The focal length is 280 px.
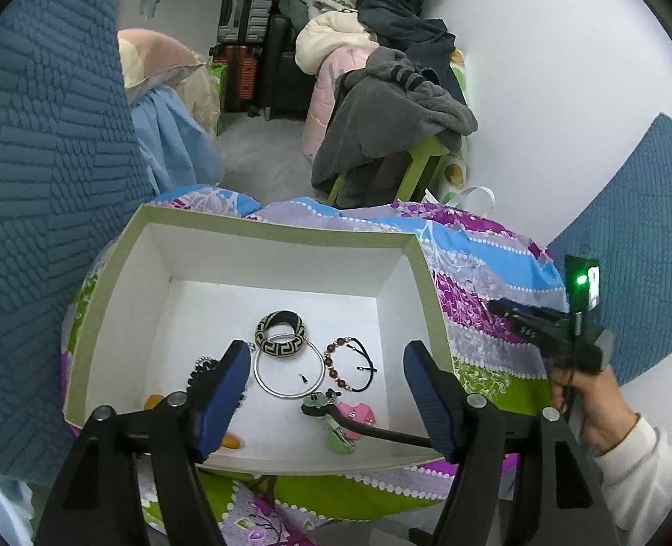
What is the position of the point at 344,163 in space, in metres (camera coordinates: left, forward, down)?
(-0.028, 0.798, -0.333)

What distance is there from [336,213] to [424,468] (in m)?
0.337

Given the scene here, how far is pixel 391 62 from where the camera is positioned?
580 mm

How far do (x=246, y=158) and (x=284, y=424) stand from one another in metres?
1.142

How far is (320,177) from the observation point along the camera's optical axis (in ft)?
2.984

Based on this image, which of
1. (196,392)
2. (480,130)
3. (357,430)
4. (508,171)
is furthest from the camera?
(480,130)

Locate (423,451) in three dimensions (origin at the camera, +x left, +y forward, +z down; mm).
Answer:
(-65, 166, 130)

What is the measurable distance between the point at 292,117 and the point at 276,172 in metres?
0.563

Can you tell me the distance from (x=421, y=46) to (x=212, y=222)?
0.976 meters

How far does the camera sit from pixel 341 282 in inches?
10.95

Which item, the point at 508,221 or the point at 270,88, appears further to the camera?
the point at 270,88

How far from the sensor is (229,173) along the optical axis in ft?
3.318

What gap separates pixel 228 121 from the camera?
125.7cm

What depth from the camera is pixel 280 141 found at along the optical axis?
1229 mm

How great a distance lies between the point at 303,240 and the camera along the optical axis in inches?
8.61

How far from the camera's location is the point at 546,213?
1.760 feet

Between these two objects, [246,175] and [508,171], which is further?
[246,175]

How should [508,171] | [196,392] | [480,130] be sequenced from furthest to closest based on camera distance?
[480,130], [508,171], [196,392]

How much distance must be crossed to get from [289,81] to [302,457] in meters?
1.473

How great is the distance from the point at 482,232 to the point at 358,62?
0.711 m

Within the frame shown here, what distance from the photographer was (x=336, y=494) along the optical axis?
182 mm

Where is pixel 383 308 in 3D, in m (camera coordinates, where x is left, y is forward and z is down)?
(-0.050, 0.288, 0.037)

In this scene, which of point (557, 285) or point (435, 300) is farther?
point (557, 285)
